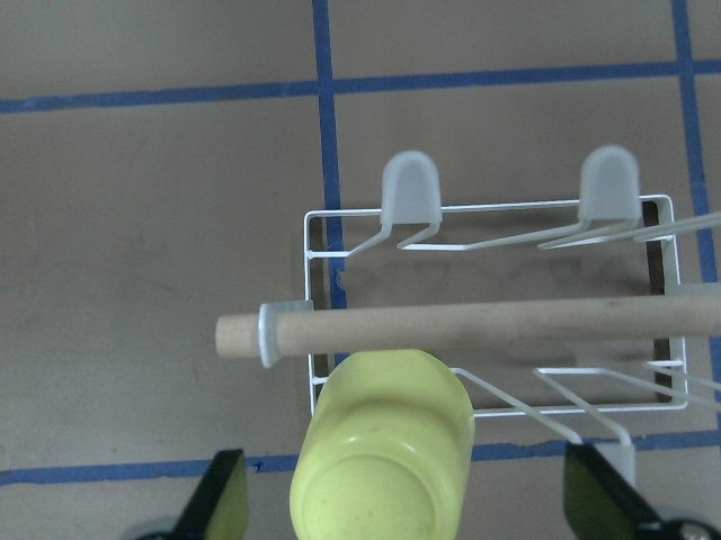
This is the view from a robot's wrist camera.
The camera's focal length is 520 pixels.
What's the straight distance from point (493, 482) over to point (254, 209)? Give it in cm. 23.0 cm
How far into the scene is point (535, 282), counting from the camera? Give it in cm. 33.4 cm
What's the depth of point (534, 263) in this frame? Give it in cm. 33.4 cm
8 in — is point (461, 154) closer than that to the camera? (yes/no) no
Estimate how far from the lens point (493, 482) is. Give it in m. 0.329 m
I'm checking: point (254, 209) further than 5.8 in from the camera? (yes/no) yes
